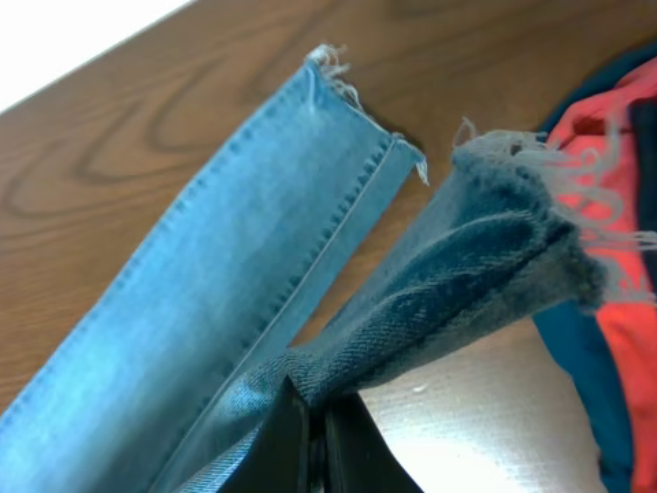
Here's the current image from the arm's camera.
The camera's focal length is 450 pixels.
Which of these is closer to the viewer: point <653, 152> or point <270, 264>?
Options: point <653, 152> | point <270, 264>
point <653, 152>
Which of these is closer to the viewer: point <333, 310> or point <127, 219>?
Options: point <333, 310> | point <127, 219>
point <333, 310>
what depth is point <362, 277> at
Options: 336 mm | 194 mm
336 mm
If I'm looking through this camera, how far away is point <273, 215>?
Options: 171 mm | 361 mm | 81 mm
361 mm
What's the camera depth reading for point <251, 200>?
Options: 43 mm | 179 mm | 367 mm | 87 mm
367 mm
